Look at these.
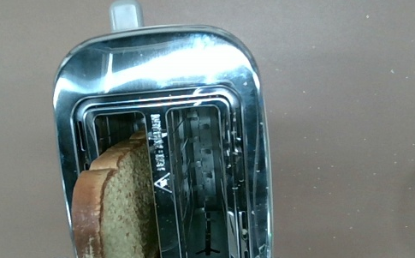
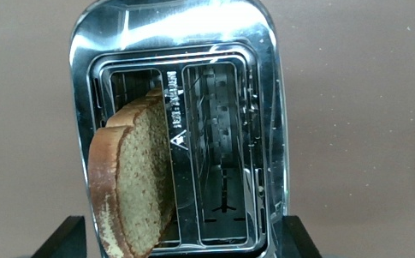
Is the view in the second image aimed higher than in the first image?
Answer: No
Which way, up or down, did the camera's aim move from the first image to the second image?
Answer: Down
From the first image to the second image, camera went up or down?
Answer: Down
